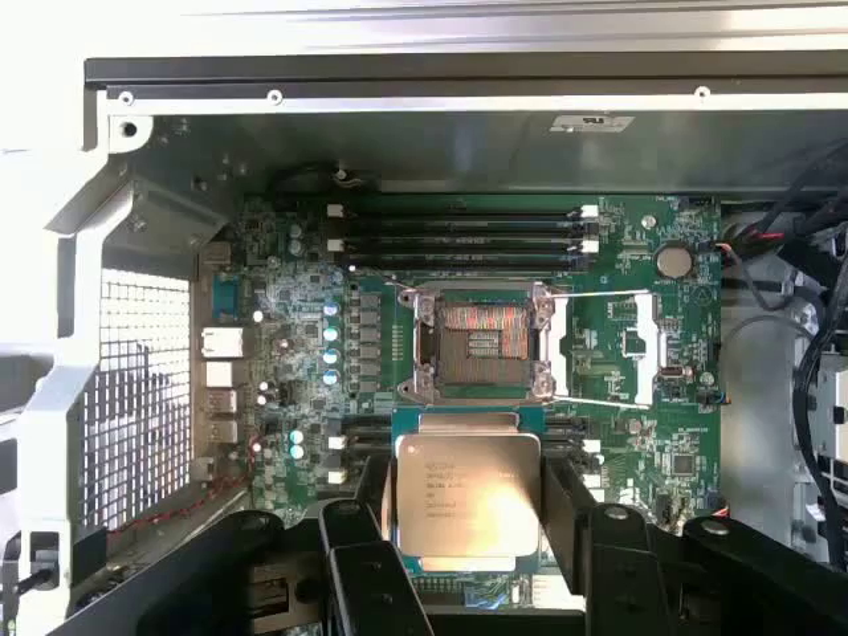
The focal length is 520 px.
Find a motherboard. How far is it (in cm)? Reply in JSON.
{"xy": [452, 334], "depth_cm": 31.1}
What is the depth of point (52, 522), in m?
0.174
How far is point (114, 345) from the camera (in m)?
0.219
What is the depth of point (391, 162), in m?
0.276
